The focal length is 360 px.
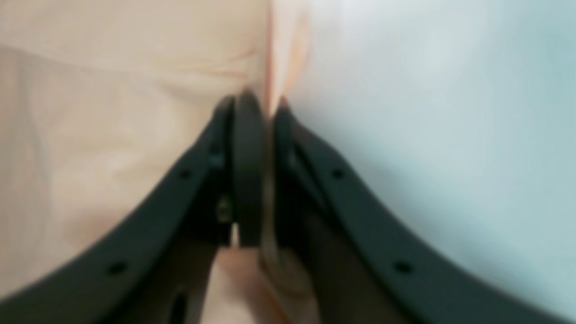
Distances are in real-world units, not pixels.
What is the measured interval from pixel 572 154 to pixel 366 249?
6.3 centimetres

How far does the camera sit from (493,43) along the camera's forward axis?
0.097m

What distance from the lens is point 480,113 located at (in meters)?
0.099

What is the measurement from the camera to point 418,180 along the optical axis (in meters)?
0.108

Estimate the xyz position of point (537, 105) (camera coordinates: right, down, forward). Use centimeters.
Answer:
(6.2, -1.4, 9.3)

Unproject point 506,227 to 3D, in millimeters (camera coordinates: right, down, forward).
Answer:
(56, 17, 97)

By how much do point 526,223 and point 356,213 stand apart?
0.171ft

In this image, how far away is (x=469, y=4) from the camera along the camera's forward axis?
3.91 inches

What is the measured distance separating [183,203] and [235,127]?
0.102 feet

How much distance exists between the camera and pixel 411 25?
10.7 cm

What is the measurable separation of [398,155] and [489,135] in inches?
0.95

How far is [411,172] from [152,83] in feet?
0.375

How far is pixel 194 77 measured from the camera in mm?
146

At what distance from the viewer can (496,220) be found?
99 millimetres

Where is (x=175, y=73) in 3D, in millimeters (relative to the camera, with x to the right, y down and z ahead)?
(-49, -38, 150)

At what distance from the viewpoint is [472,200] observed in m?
0.101

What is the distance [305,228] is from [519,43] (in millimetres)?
73

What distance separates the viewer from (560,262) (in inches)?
3.63
